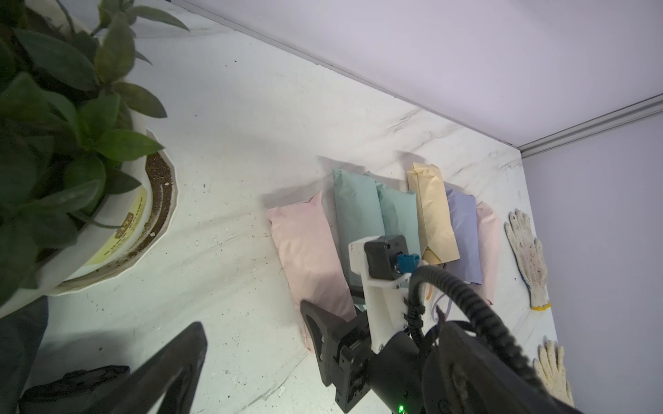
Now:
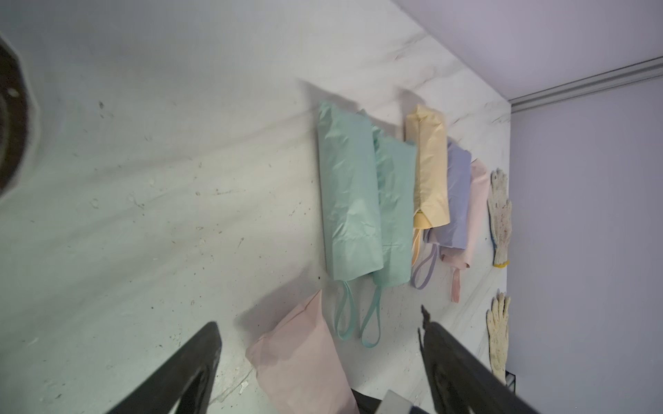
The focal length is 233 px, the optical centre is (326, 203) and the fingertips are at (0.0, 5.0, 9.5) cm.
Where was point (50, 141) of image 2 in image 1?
[179, 207]
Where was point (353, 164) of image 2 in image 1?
[360, 211]
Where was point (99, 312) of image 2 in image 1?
[193, 314]
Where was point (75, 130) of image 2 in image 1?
[190, 201]
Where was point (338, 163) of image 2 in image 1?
[349, 211]
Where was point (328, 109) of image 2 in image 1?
[340, 174]
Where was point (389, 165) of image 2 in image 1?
[392, 210]
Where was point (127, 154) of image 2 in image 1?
[215, 212]
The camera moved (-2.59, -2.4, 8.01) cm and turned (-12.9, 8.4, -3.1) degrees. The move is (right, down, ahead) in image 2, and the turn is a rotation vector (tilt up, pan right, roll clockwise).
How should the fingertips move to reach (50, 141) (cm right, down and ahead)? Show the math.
Match in image 1: (179, 207)
Lens distortion: small
Without the rotation = (179, 207) rotated by (12.9, -8.4, 3.1) degrees = (122, 141)
Parallax in x = 122 - 50 = 72 px
Pixels from centre = 122 - 326 = -204 px
Depth = (focal length * move right - pixels from centre * move ahead) / parallax = (233 * (-2.59) - (-204) * 8.01) / 72 = (-603.47 - (-1634.04)) / 72 = 1030.57 / 72 = 14.3 cm
Right of the camera ≈ -17.0 cm
Down from the camera ≈ -3.6 cm
Offset = (right, down, depth) - fingertips = (-17.0, -3.6, 14.3) - (0.0, 5.0, 9.5) = (-17.0, -8.6, 4.8) cm
Between the fingers? no
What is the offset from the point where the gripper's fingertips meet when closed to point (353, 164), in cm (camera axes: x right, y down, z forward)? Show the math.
Match in image 1: (360, 211)
Lens distortion: small
Without the rotation = (360, 211) rotated by (12.9, -8.4, 3.1) degrees = (327, 159)
Parallax in x = 327 - 353 = -26 px
Pixels from centre = 327 - 326 = 1 px
Depth = (focal length * move right - pixels from centre * move ahead) / parallax = (233 * (-2.59) - 1 * 8.01) / (-26) = (-603.47 - 8.01) / (-26) = -611.48 / (-26) = 23.5 cm
Right of the camera = (x - centre x) * depth / focal length = (353 - 326) * 23.5 / 233 = 2.7 cm
Down from the camera = (y - centre y) * depth / focal length = (164 - 203) * 23.5 / 233 = -3.9 cm
Offset = (right, down, depth) - fingertips = (2.7, -3.9, 23.5) - (0.0, 5.0, 9.5) = (2.7, -8.9, 14.0) cm
Between the fingers? no
